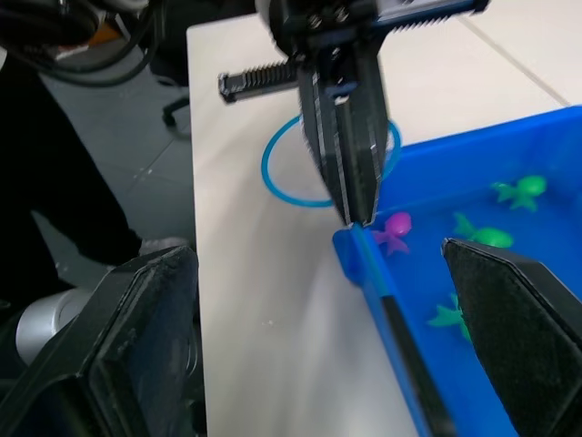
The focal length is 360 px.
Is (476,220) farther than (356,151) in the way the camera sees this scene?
Yes

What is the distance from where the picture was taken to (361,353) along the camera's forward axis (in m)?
0.235

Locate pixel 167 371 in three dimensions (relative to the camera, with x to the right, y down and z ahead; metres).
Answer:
(-0.025, 0.032, 0.073)

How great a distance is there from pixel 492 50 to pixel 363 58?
0.417 meters

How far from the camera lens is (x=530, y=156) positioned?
0.266 metres

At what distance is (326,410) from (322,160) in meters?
0.163

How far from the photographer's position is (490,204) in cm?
27.9

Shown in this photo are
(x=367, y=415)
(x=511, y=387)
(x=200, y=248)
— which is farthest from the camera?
(x=200, y=248)

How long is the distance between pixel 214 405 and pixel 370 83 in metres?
0.208

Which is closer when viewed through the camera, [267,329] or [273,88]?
[273,88]

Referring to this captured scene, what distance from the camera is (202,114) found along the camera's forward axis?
17.21 inches

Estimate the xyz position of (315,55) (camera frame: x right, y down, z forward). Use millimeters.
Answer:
(10, -67, 147)

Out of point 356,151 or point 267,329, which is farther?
point 267,329

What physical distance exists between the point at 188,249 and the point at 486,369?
0.259 ft

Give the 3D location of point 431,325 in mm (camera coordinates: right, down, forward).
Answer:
(89, 68, 225)

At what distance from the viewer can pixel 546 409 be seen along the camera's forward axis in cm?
6.3

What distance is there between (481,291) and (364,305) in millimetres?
175

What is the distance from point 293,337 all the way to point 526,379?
0.644 feet

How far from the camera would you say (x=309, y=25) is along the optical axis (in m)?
0.135

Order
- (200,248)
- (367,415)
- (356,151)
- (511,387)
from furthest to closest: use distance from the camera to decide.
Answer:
(200,248) > (367,415) > (356,151) > (511,387)

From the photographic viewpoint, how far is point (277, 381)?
23.5cm

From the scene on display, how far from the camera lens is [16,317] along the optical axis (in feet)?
1.180

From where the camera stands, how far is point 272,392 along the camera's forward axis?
231mm
